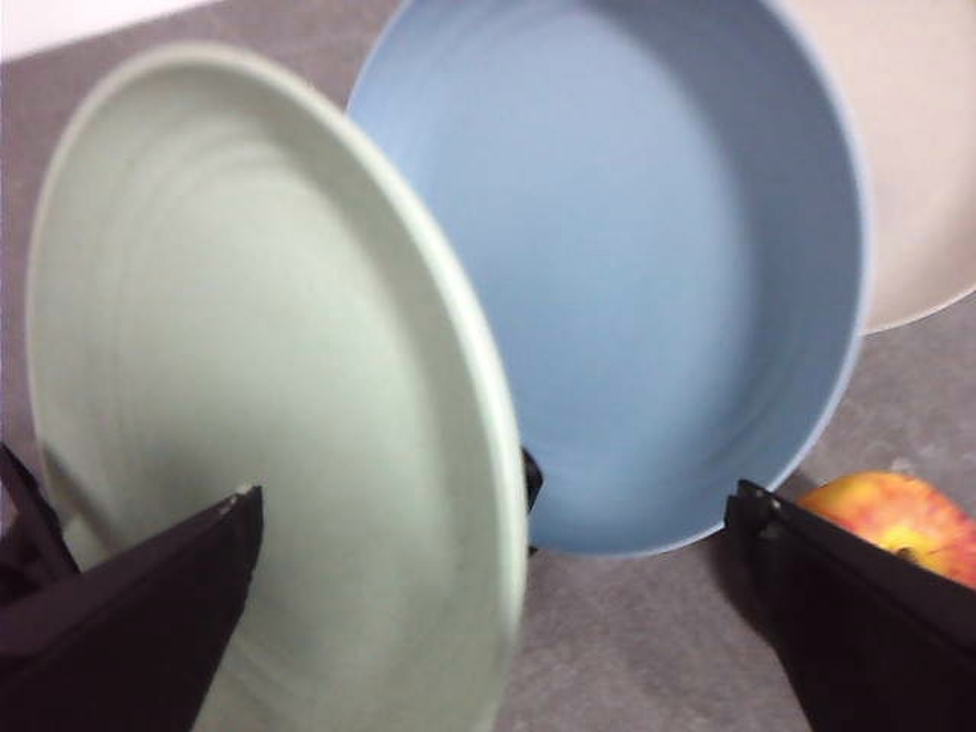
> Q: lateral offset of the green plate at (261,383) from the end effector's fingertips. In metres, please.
left by 0.067
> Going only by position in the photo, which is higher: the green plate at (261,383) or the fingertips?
the green plate at (261,383)
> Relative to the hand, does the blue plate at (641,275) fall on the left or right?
right
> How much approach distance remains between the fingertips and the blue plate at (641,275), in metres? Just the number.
0.109
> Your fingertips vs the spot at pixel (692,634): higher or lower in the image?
higher
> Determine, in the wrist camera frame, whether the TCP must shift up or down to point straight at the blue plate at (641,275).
up
